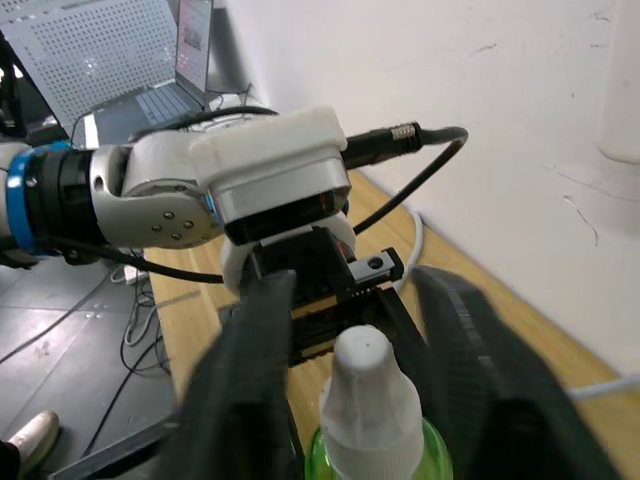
Length of the straight line joining the surface at [284, 322] and the surface at [522, 250]? Answer in cm. Round it. Digits only.

31

How far away does the surface at [361, 277] sit from the point where this was shot? Answer in cm. Round it. Digits only.

15

Which is farther from the spot the photo was taken from, the surface at [185, 324] or the surface at [557, 341]?

surface at [185, 324]

The surface at [284, 322] is how far from the camera? Answer in cm. Round it. Digits only.

8

is the camera less than 250 centimeters away from the surface at [67, 57]
Write 1 for yes and 0 for no.

1

What distance separates the surface at [319, 131] from the camera? Answer in cm. Round it. Digits only.

11

What depth does the camera see the surface at [522, 250] at? Answer in cm. Round it. Digits only.

33

Estimate how far the surface at [361, 277] lies from the surface at [319, 131] in the physical scene. Answer in cm. Round it. Digits only.

6

